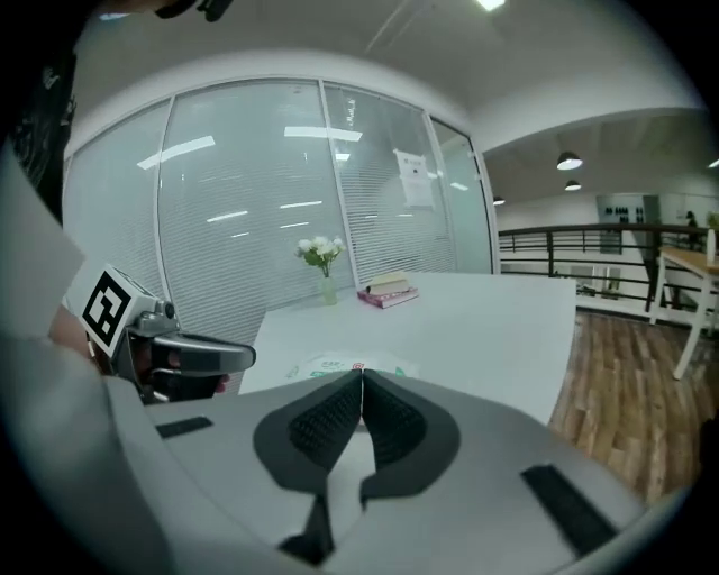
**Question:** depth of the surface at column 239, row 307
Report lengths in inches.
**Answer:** It's about 32.4 in away.

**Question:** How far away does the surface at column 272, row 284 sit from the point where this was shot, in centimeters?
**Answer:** 89.6 cm or so.

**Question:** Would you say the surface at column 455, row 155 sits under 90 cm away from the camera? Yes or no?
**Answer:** no

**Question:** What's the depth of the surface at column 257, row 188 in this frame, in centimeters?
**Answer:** I'd say 79.5 cm.

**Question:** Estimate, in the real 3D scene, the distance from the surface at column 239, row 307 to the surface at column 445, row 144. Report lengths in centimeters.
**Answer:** They're about 254.9 cm apart.

